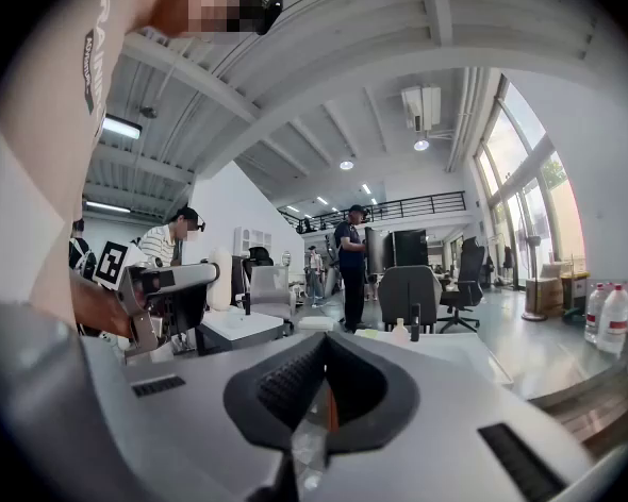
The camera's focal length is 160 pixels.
farther one between pixel (x=277, y=124) and pixel (x=446, y=206): pixel (x=446, y=206)
farther one between pixel (x=401, y=189) and pixel (x=246, y=124): pixel (x=401, y=189)
farther one between pixel (x=361, y=176) and pixel (x=465, y=330): pixel (x=361, y=176)
